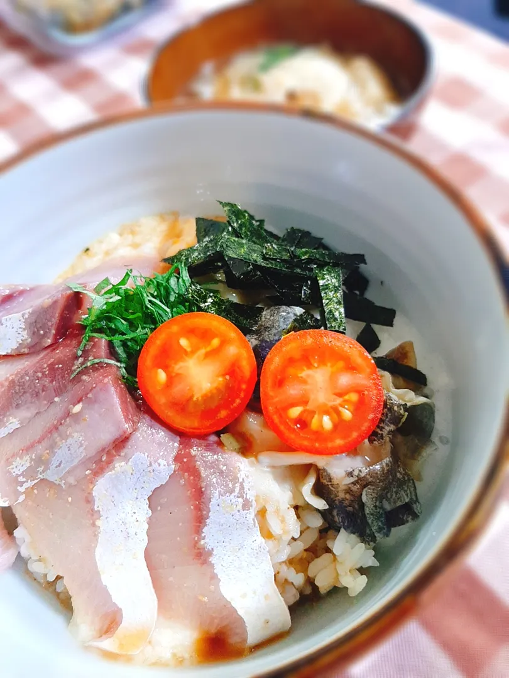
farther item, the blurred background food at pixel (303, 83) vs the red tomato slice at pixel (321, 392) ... the blurred background food
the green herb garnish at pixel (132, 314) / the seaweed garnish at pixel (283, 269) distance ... 1.4 inches
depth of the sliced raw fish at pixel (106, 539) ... 6.0 inches
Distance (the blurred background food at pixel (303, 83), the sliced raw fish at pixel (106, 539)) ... 7.2 inches
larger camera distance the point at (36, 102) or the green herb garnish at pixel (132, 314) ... the point at (36, 102)
